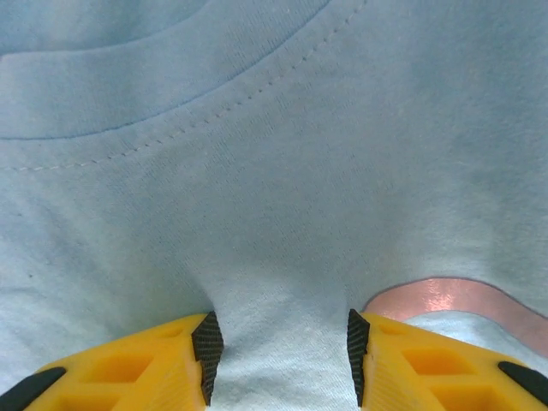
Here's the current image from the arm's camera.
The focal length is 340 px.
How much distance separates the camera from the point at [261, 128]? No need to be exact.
8 centimeters.
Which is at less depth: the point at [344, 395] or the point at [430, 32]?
Going with the point at [430, 32].
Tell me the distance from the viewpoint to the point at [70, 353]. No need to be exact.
About 9 centimeters from the camera.
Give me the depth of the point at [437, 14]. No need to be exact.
It's 8 centimeters away.
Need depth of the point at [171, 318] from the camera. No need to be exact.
Maybe 9 centimeters.
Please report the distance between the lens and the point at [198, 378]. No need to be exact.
I'd estimate 8 centimeters.
